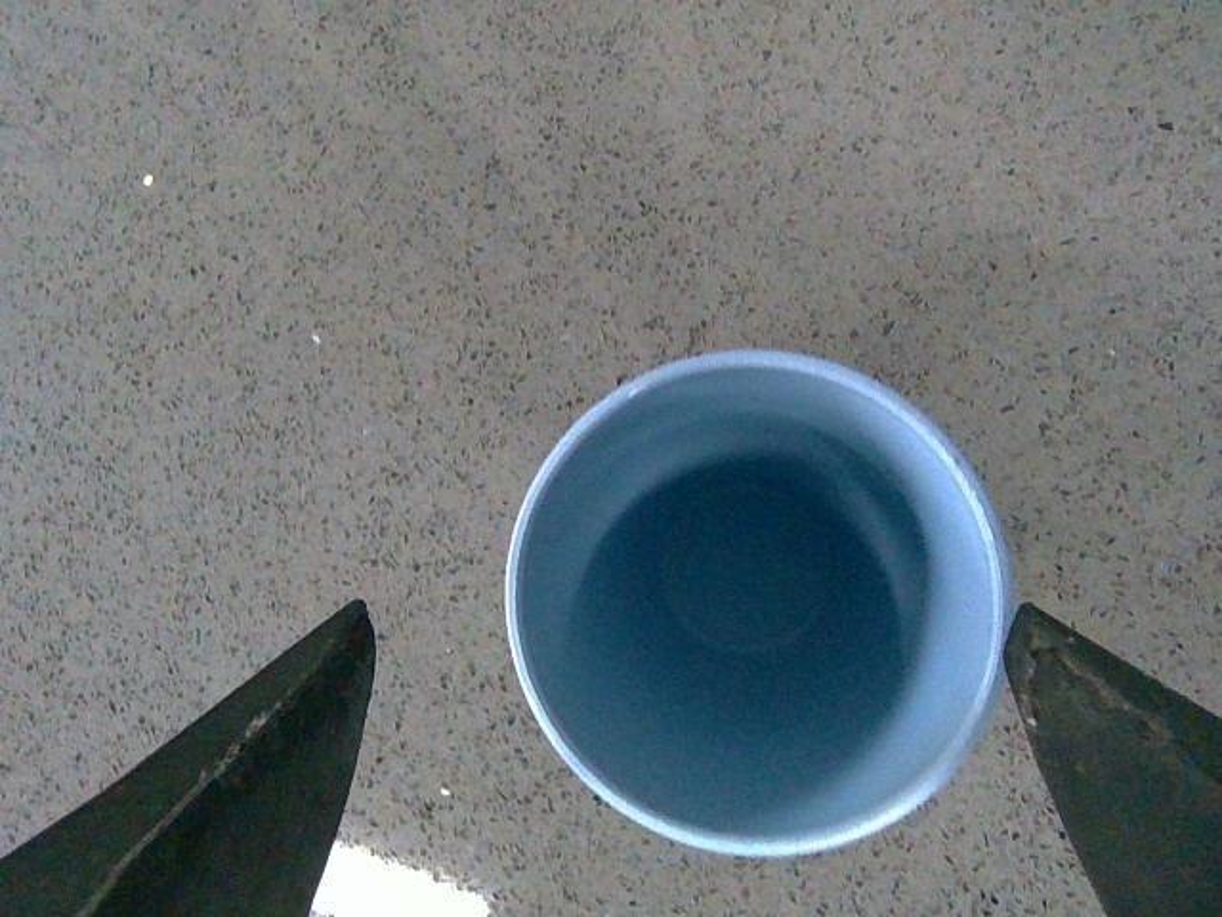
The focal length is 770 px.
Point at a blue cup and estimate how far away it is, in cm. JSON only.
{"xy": [757, 587], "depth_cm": 21.6}
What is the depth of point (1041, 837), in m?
0.196
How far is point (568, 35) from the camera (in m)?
0.253
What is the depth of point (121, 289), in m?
0.268
